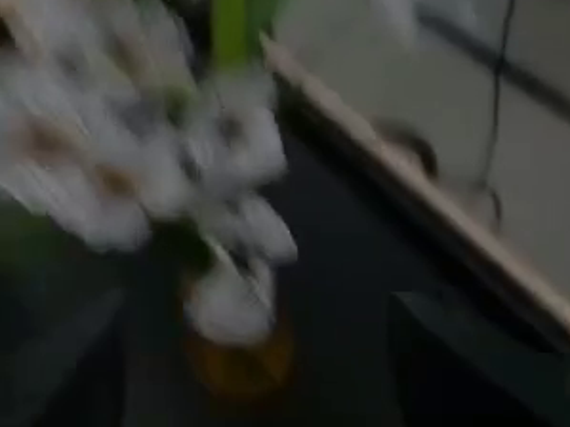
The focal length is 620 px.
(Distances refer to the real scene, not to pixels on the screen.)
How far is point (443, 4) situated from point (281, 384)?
1776 mm

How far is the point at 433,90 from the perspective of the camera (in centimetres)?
169.6

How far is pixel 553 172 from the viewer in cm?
148.6

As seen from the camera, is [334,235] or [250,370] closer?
[250,370]

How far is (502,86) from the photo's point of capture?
1.683 metres

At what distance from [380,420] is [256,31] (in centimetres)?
23.8

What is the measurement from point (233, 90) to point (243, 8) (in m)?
0.038

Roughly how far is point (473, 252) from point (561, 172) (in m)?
1.157

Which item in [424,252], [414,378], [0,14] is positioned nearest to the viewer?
[414,378]

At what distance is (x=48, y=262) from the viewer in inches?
18.34

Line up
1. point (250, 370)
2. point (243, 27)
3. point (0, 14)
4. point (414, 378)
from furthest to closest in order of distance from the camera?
point (0, 14), point (250, 370), point (243, 27), point (414, 378)

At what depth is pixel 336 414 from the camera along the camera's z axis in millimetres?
384

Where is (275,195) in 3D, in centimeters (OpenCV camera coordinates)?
(-0.9, -1.4, 49.7)

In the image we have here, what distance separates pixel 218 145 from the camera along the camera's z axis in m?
0.266

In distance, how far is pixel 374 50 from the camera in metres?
1.828

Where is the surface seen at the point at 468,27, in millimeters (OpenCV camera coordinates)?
(518, -535, 1856)

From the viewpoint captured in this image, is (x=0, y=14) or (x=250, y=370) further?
(x=0, y=14)

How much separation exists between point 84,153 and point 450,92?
1.560m

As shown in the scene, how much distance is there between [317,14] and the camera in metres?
1.964

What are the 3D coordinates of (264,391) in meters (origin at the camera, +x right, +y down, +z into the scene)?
(-0.014, 0.112, 0.390)

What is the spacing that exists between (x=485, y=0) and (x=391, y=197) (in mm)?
1653

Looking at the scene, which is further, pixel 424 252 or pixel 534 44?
pixel 534 44

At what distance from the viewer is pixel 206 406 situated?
0.390 metres
